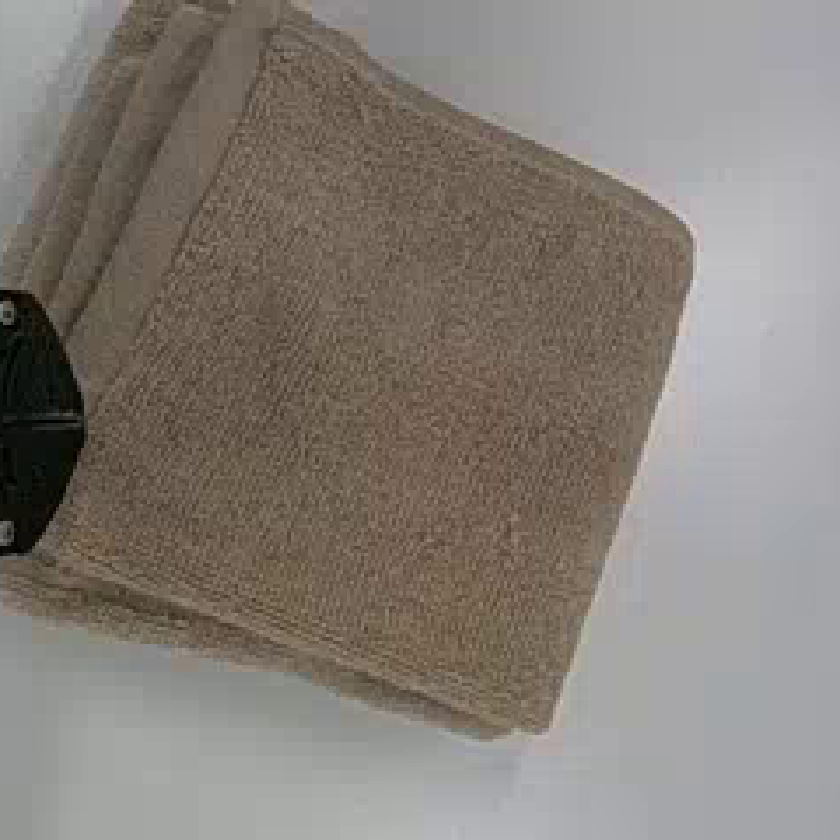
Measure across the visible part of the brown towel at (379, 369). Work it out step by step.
Actual size ≈ 21.2 cm
Opposite edges: (10, 264), (639, 444)
Size in the image = √((639 - 10)² + (444 - 264)²) = 654 px
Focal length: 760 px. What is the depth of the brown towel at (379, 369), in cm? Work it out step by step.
Depth = focal length · actual size / size in the image = 760 · 21.2 / 654 = 24.6 cm
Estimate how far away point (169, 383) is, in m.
0.221
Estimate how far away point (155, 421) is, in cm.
22.0
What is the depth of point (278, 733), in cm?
24.7
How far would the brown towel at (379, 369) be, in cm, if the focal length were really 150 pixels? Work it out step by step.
Depth = focal length · actual size / size in the image = 150 · 21.2 / 654 = 4.9 cm
